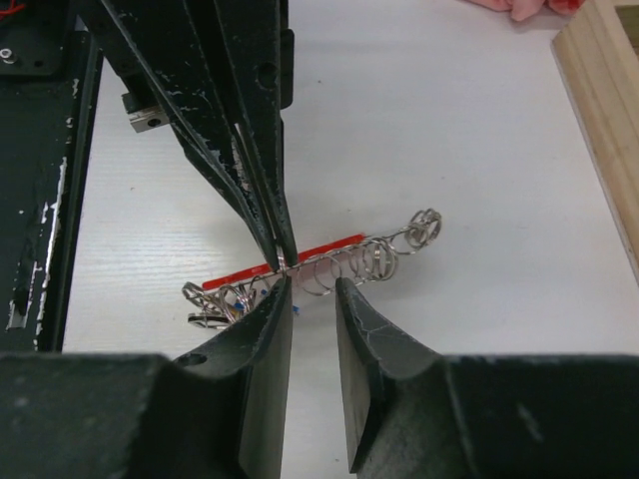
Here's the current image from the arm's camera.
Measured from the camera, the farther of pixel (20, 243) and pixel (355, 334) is pixel (20, 243).
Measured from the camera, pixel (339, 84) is three hundred twenty-one millimetres away.
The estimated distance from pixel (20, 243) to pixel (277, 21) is two hundred forty-two millimetres.
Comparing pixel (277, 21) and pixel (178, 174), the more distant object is pixel (178, 174).
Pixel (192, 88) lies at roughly one hundred twenty-six millimetres from the camera.
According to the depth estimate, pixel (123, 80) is one hundred fifty-six millimetres from the camera.
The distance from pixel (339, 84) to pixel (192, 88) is two hundred nineteen millimetres.
